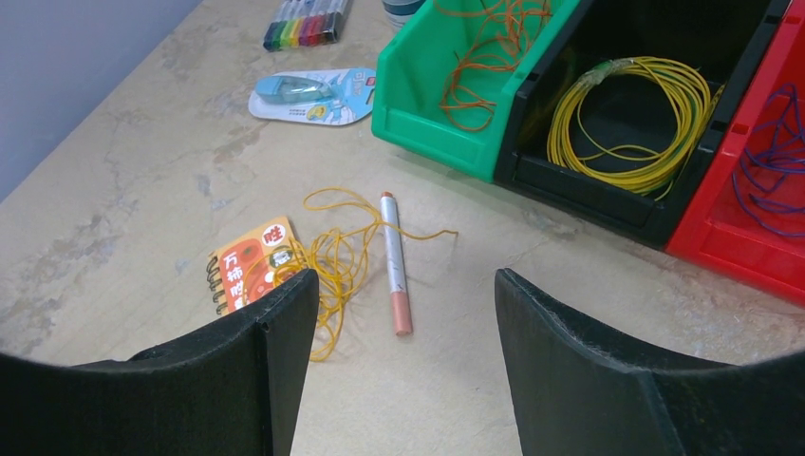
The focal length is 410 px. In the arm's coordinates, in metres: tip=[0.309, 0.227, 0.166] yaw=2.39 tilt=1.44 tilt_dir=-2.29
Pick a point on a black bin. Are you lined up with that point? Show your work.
Black bin: at (711, 33)
Where the gripper would land if lowered straight down: (472, 371)
Gap right in the image ≈ 0.201 m
Gap up in the image ≈ 0.213 m
Image right, in the arm's axes = (cos(yaw), sin(yaw)) = (cos(2.39), sin(2.39)) = (-0.731, 0.683)
Image up, in the arm's axes = (-sin(yaw), cos(yaw)) = (-0.683, -0.731)
Move = gap right · image right + gap up · image up = 0.201 · (-0.731, 0.683) + 0.213 · (-0.683, -0.731) = (-0.292, -0.018) m
Goal = tip + move = (0.309, 0.227) + (-0.292, -0.018) = (0.017, 0.209) m
Length of the move = √((-0.292)² + (-0.018)²) = 0.293 m
Lined up (within 0.02 m)? 0.293 ≥ 0.02, so no
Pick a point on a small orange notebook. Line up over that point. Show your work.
Small orange notebook: at (261, 246)
Where the gripper would land if lowered straight down: (472, 371)
Gap right in the image ≈ -0.174 m
Gap up in the image ≈ 0.114 m
Image right, in the arm's axes = (cos(yaw), sin(yaw)) = (cos(2.39), sin(2.39)) = (-0.731, 0.683)
Image up, in the arm's axes = (-sin(yaw), cos(yaw)) = (-0.683, -0.731)
Move = gap right · image right + gap up · image up = -0.174 · (-0.731, 0.683) + 0.114 · (-0.683, -0.731) = (0.049, -0.202) m
Goal = tip + move = (0.309, 0.227) + (0.049, -0.202) = (0.358, 0.025) m
Length of the move = √(0.049² + (-0.202)²) = 0.208 m
Lined up already (within 0.02 m)? 0.208 ≥ 0.02, so no
